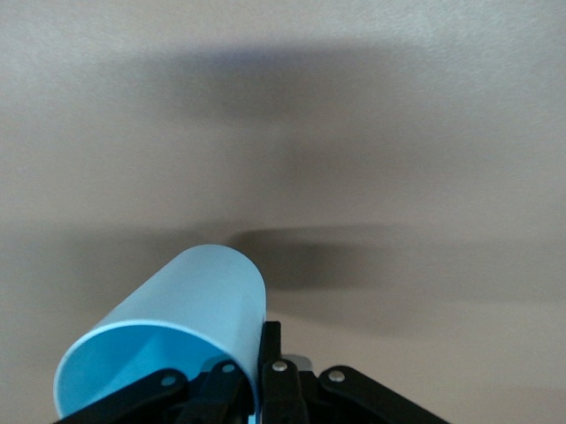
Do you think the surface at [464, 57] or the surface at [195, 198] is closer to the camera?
The surface at [464, 57]

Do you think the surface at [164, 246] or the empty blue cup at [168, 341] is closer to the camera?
The empty blue cup at [168, 341]

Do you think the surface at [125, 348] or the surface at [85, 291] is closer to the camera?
The surface at [125, 348]

